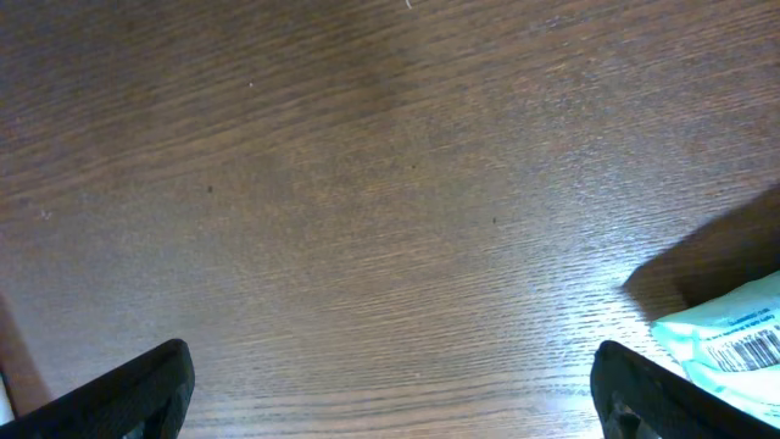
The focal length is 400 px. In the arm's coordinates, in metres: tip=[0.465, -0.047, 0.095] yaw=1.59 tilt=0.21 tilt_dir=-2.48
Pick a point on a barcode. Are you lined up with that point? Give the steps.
Barcode: at (748, 354)
Spot straight below the gripper: (413, 236)
Offset right in the image ≈ 0.132 m
Offset up in the image ≈ -0.033 m
Image right, in the arm's axes = (cos(yaw), sin(yaw)) = (cos(1.59), sin(1.59)) = (-0.019, 1.000)
Image up, in the arm's axes = (-sin(yaw), cos(yaw)) = (-1.000, -0.019)
Move = offset right · image right + offset up · image up = 0.132 · (-0.019, 1.000) + (-0.033) · (-1.000, -0.019) = (0.030, 0.133) m
New position = tip + move = (0.465, -0.047) + (0.030, 0.133) = (0.495, 0.086) m
Distance to move = √(0.030² + 0.133²) = 0.136 m
Lined up (within 0.02 m)? 0.136 ≥ 0.02, so no
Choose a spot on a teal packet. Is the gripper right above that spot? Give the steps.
Teal packet: at (719, 337)
Spot straight below the gripper: (413, 236)
Offset right in the image ≈ 0.125 m
Offset up in the image ≈ -0.029 m
Image right, in the arm's axes = (cos(yaw), sin(yaw)) = (cos(1.59), sin(1.59)) = (-0.019, 1.000)
Image up, in the arm's axes = (-sin(yaw), cos(yaw)) = (-1.000, -0.019)
Move = offset right · image right + offset up · image up = 0.125 · (-0.019, 1.000) + (-0.029) · (-1.000, -0.019) = (0.027, 0.126) m
New position = tip + move = (0.465, -0.047) + (0.027, 0.126) = (0.492, 0.079) m
Distance to move = √(0.027² + 0.126²) = 0.129 m
Lined up (within 0.02 m)? 0.129 ≥ 0.02, so no
